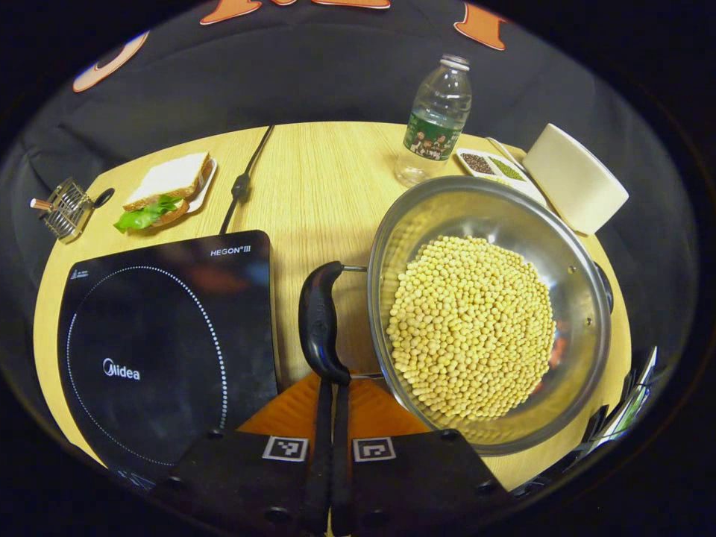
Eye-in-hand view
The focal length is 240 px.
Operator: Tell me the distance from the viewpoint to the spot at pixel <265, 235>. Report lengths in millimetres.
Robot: 162 mm
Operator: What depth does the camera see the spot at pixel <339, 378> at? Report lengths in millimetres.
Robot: 109 mm
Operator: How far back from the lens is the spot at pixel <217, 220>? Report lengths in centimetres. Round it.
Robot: 21 cm
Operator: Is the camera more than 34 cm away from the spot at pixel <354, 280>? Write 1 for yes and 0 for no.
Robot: 0
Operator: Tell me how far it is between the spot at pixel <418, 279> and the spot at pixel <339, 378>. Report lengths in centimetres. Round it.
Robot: 10 cm
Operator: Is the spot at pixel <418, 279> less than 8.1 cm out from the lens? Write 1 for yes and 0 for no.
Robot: 0
